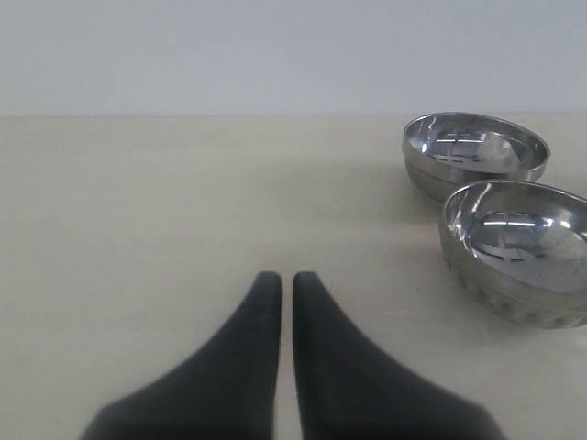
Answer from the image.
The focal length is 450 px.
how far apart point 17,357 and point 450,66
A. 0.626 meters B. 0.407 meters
A.

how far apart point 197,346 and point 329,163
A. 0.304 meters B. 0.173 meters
A.

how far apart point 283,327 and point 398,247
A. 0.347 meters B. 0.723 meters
A.

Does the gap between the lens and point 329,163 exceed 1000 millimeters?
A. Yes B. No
B.

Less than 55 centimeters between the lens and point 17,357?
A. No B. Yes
B.

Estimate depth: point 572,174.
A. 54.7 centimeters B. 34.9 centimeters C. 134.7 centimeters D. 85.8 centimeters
A.

